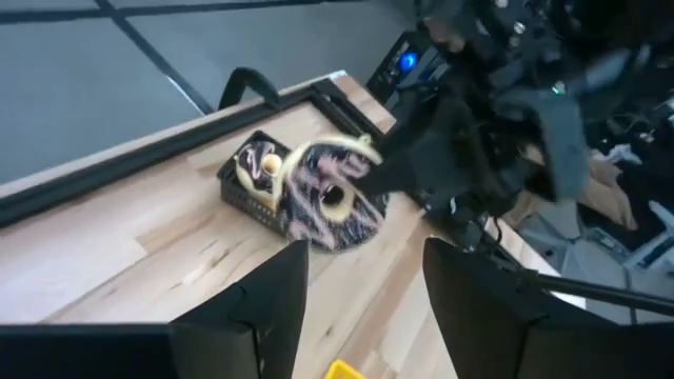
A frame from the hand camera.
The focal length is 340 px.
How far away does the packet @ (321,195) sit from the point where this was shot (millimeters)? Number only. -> 226
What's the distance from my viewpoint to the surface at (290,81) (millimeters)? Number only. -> 2279
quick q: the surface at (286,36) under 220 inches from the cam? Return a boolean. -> true
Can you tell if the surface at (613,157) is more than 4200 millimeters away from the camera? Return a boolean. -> false
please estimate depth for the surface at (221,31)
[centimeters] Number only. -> 226.1
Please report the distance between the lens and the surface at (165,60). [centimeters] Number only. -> 183.0
